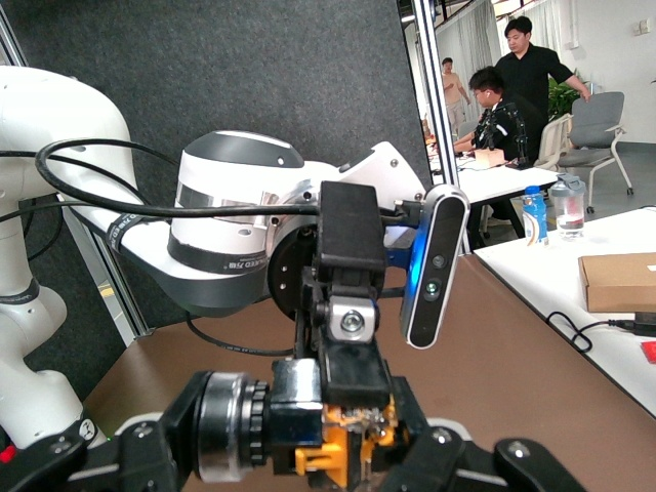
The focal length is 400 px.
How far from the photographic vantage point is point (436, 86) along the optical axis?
47.38 inches

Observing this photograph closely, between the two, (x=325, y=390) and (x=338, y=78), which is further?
(x=338, y=78)

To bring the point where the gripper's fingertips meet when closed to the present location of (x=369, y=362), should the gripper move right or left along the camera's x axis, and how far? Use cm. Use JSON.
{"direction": "right", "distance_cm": 2.4}

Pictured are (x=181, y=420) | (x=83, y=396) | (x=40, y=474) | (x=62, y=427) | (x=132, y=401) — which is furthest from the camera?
(x=83, y=396)

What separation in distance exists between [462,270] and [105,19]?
1333mm

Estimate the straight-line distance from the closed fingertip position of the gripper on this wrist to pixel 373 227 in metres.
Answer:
0.077

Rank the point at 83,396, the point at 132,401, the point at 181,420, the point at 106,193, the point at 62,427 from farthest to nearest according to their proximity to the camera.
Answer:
1. the point at 83,396
2. the point at 132,401
3. the point at 62,427
4. the point at 106,193
5. the point at 181,420

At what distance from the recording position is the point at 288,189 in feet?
0.870

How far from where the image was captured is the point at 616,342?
0.769 m

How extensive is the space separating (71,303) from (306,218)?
1296mm

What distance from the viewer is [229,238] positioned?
0.289 meters

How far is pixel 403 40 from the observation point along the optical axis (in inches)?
48.80

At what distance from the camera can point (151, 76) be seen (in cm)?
123.4

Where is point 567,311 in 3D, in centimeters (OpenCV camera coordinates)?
(54.1, 14.4, 90.0)

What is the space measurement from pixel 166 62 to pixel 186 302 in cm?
117.4

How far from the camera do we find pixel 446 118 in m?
1.238

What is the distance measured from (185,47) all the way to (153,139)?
30.4cm

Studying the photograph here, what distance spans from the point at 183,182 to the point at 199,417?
0.194 metres

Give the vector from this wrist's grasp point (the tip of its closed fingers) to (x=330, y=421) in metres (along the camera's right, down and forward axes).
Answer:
(0.011, -0.005, -0.040)

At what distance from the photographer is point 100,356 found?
127.4 cm

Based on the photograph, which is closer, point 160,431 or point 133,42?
point 160,431

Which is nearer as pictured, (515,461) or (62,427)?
(515,461)

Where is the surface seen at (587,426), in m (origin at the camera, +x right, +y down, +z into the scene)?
(0.402, 0.280, 0.614)

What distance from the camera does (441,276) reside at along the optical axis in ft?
0.694

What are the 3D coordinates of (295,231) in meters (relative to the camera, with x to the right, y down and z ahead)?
(-0.019, -0.009, 0.218)

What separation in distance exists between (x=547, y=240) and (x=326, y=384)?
1.315 meters

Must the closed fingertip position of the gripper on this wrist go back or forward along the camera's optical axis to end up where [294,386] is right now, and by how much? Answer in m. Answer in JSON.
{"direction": "back", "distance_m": 0.033}
